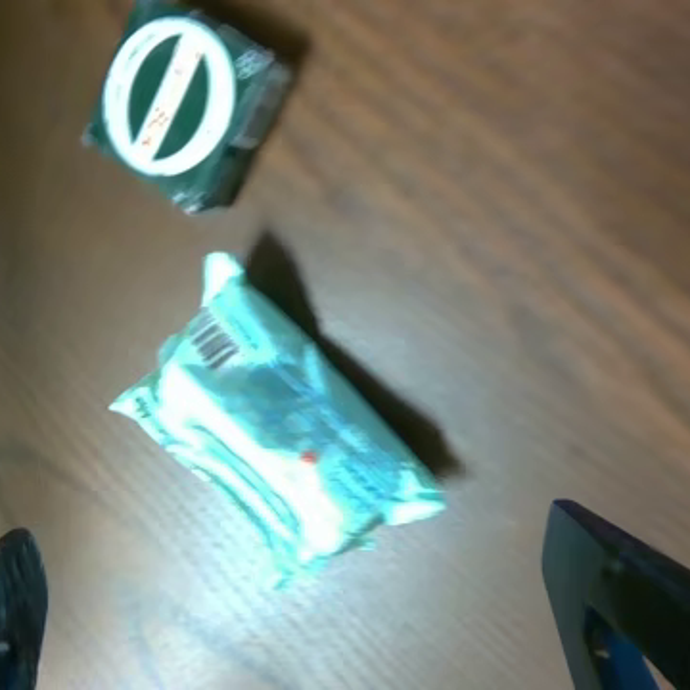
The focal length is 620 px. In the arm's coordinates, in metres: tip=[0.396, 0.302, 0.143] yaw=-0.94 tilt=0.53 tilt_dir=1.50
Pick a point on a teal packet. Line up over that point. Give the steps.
Teal packet: at (246, 403)
Going straight down, the gripper lands at: (442, 401)
Offset right in the picture ≈ -0.064 m
Offset up in the picture ≈ -0.001 m
Picture right, in the arm's axes = (cos(yaw), sin(yaw)) = (cos(-0.94), sin(-0.94)) = (0.590, -0.808)
Picture up, in the arm's axes = (-sin(yaw), cos(yaw)) = (0.808, 0.590)
Move = offset right * picture right + offset up * picture up = -0.064 * (0.590, -0.808) + (-0.001) * (0.808, 0.590) = (-0.039, 0.051) m
Goal = tip + move = (0.396, 0.302) + (-0.039, 0.051) = (0.357, 0.353) m
Length of the move = sqrt((-0.039)^2 + 0.051^2) = 0.064 m
Lined up already (within 0.02 m)? 0.064 >= 0.02, so no
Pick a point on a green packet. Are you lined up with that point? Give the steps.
Green packet: at (198, 83)
Going straight down, the gripper lands at: (442, 401)
Offset right in the picture ≈ -0.085 m
Offset up in the picture ≈ 0.116 m
Picture right, in the arm's axes = (cos(yaw), sin(yaw)) = (cos(-0.94), sin(-0.94)) = (0.590, -0.808)
Picture up, in the arm's axes = (-sin(yaw), cos(yaw)) = (0.808, 0.590)
Move = offset right * picture right + offset up * picture up = -0.085 * (0.590, -0.808) + 0.116 * (0.808, 0.590) = (0.044, 0.137) m
Goal = tip + move = (0.396, 0.302) + (0.044, 0.137) = (0.440, 0.439) m
Length of the move = sqrt(0.044^2 + 0.137^2) = 0.144 m
Lined up (within 0.02 m)? 0.144 >= 0.02, so no
